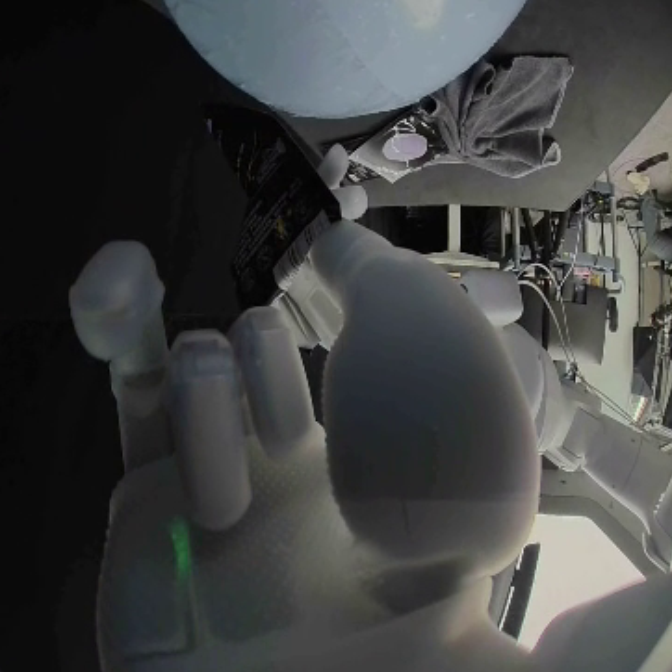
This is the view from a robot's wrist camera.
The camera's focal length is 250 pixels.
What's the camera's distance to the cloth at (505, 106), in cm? 24.4 cm
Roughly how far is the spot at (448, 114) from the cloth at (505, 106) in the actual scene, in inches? 3.4 in
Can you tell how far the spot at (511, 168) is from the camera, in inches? 13.9 in
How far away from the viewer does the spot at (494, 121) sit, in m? 0.280 m
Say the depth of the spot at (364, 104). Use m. 0.092 m
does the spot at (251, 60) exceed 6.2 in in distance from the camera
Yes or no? no
